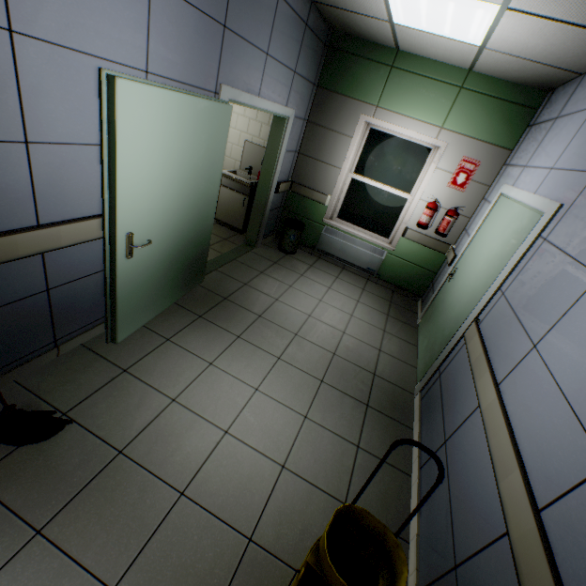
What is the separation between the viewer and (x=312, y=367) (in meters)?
3.20

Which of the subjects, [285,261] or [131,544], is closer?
[131,544]

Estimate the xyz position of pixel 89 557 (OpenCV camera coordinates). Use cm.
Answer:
(-105, 136, 155)

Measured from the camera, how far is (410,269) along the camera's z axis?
525 cm

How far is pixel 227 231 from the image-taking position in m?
5.56

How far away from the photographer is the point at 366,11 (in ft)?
10.7

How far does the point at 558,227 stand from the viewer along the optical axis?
211cm

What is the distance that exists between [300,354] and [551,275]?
225 cm

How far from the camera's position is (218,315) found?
347 centimetres

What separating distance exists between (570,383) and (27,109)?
9.94 feet

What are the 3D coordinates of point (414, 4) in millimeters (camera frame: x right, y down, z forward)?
(1103, -2618, 2721)

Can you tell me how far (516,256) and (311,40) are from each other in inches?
146

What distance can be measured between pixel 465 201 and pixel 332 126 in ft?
7.81

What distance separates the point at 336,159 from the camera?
5.01m

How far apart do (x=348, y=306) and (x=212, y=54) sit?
3349 millimetres

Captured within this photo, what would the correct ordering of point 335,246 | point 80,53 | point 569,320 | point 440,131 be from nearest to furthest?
1. point 569,320
2. point 80,53
3. point 440,131
4. point 335,246

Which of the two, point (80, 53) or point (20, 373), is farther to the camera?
point (20, 373)

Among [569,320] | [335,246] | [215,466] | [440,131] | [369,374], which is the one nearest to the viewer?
[569,320]

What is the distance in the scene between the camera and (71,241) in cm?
208

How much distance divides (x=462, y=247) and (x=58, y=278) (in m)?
4.68

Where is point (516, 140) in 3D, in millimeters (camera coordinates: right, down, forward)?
(3045, -2075, 4076)

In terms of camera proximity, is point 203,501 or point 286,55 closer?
point 203,501

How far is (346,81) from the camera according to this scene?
4537mm
